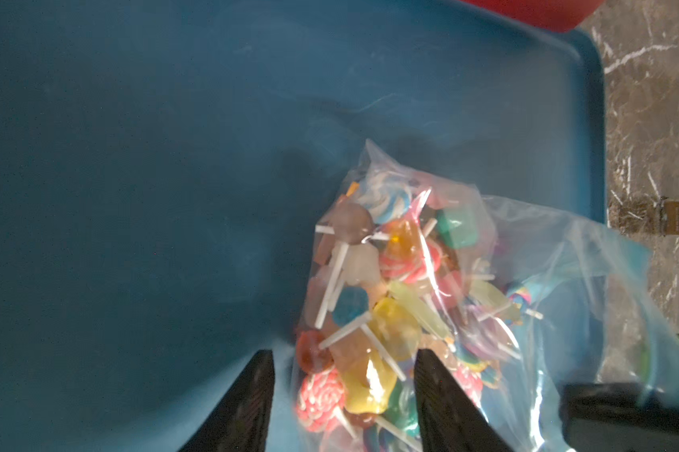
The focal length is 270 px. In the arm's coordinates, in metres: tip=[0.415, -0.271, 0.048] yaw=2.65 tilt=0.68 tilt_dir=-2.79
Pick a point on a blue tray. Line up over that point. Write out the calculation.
Blue tray: at (178, 106)
Spot straight below the gripper: (343, 364)
Gap right in the picture ≈ -0.052 m
Gap up in the picture ≈ 0.085 m
Picture right, in the arm's axes = (cos(yaw), sin(yaw)) = (cos(2.65), sin(2.65)) = (-0.882, 0.472)
Picture up, in the arm's axes = (-sin(yaw), cos(yaw)) = (-0.472, -0.882)
Move = gap right × picture right + gap up × picture up = -0.052 × (-0.882, 0.472) + 0.085 × (-0.472, -0.882) = (0.006, -0.100) m
New position = tip + move = (0.415, -0.271) + (0.006, -0.100) = (0.421, -0.371) m
Distance to move = √(0.006² + (-0.100)²) = 0.100 m
Lined up already (within 0.02 m)? 0.100 ≥ 0.02, so no
